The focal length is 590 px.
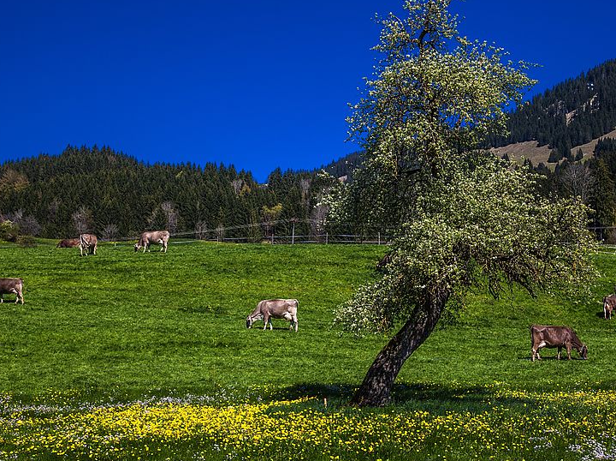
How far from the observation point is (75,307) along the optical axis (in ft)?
158

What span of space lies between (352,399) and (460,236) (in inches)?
288

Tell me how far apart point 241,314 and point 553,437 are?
36.4 m

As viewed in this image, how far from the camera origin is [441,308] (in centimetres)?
2071

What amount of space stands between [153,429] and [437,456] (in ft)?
25.4

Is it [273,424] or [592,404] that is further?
[592,404]

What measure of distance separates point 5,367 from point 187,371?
964 cm

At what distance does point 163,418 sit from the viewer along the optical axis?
18443 mm

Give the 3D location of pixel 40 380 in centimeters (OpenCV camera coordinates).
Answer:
(-1302, 732, 2895)

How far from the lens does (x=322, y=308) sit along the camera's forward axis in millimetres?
52997

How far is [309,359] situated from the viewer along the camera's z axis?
36028 mm

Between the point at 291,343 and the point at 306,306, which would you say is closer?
the point at 291,343

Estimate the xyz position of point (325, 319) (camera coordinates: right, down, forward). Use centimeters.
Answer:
(147, 741, 4923)

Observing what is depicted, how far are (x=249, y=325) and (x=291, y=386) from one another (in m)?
17.8

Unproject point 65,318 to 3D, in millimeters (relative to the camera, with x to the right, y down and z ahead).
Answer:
(-17899, 6485, 43947)

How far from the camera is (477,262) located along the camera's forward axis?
65.4 ft

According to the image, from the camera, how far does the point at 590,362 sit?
35012 mm

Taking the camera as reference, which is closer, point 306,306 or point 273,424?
point 273,424

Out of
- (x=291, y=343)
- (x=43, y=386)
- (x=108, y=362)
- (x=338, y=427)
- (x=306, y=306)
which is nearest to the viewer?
(x=338, y=427)

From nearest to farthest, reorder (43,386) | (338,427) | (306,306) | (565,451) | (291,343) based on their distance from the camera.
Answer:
1. (565,451)
2. (338,427)
3. (43,386)
4. (291,343)
5. (306,306)

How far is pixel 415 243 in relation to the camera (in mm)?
19833

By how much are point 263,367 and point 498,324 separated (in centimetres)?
2429

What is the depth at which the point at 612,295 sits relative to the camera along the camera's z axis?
52161 mm
